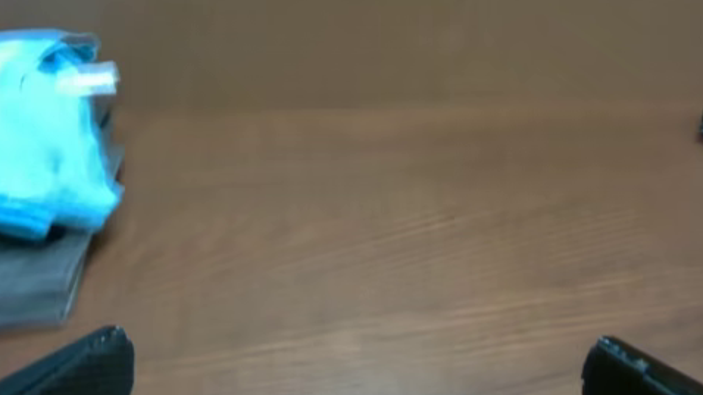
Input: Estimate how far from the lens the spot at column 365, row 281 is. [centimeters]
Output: Roughly 41.9 centimeters
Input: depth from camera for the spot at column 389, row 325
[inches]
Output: Roughly 15.1 inches
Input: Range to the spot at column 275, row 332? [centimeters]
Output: Roughly 36.6 centimeters
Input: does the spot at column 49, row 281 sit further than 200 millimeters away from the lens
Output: Yes
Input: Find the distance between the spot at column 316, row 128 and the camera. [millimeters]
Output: Roughly 625 millimeters
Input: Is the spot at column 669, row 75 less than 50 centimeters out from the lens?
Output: No
